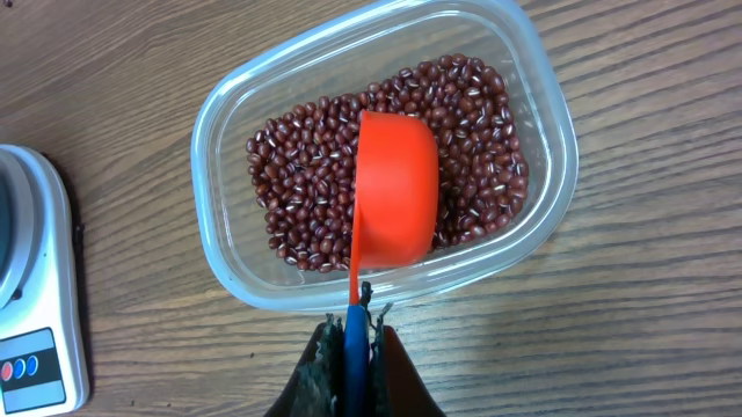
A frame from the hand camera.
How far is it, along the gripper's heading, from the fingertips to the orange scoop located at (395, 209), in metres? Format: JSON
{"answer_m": 0.041}
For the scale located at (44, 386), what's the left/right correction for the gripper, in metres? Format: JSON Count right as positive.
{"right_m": -0.238}
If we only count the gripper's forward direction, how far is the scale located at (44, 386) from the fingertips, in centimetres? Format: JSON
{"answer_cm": 12.1}
